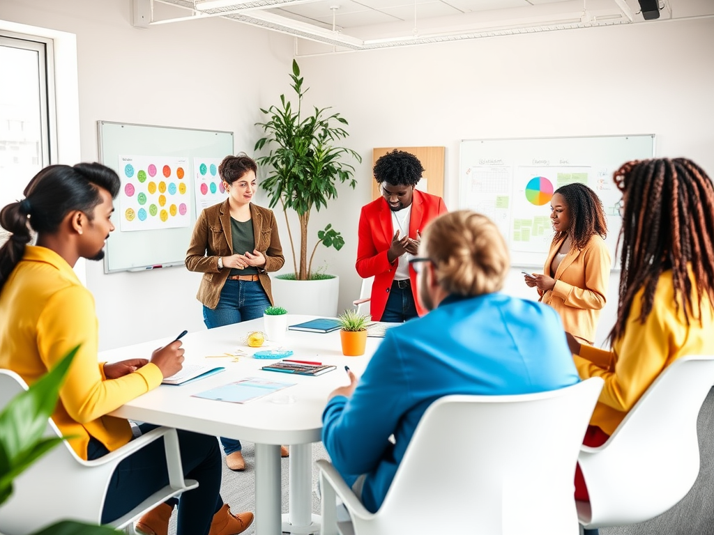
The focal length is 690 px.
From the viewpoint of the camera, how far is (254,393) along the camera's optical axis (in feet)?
6.32

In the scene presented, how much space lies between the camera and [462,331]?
1357 millimetres

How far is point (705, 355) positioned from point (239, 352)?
150 centimetres

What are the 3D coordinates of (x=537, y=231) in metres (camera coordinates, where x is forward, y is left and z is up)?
(5.47, -1.44, 0.29)

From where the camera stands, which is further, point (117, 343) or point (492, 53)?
point (492, 53)

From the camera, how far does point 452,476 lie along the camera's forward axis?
1.39 m

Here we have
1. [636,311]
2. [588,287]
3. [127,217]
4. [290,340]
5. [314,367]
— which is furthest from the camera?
[127,217]

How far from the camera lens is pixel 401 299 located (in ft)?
11.2

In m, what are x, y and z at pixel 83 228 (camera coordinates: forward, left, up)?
(1.92, 0.76, 0.11)

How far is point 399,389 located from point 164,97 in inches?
162

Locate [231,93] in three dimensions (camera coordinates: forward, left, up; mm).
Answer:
(5562, 1015, 1404)

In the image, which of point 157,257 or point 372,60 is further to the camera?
point 372,60

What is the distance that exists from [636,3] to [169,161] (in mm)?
3447

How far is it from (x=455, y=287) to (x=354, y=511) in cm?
55

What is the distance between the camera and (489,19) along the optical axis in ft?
18.2

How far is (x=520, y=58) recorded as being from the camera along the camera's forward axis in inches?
213

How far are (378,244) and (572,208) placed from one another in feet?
3.23

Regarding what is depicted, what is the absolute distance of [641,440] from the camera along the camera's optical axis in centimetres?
175

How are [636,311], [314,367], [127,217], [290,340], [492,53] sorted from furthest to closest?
1. [492,53]
2. [127,217]
3. [290,340]
4. [314,367]
5. [636,311]

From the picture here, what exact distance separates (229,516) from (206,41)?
151 inches

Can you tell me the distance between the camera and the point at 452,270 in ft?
4.62

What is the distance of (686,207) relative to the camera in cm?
180

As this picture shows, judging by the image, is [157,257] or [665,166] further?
[157,257]
